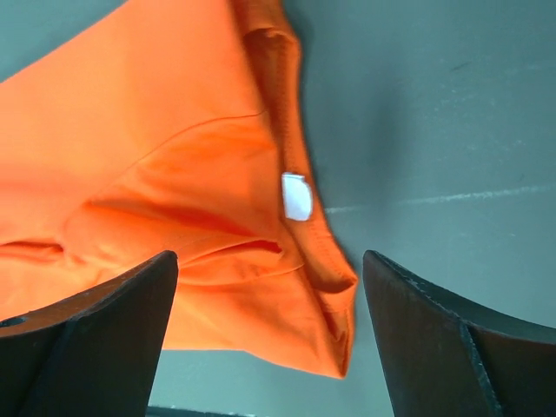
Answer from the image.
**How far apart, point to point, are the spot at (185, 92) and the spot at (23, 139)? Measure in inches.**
5.5 in

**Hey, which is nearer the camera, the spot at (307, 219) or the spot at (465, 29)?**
the spot at (465, 29)

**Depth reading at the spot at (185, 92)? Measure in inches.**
7.6 in

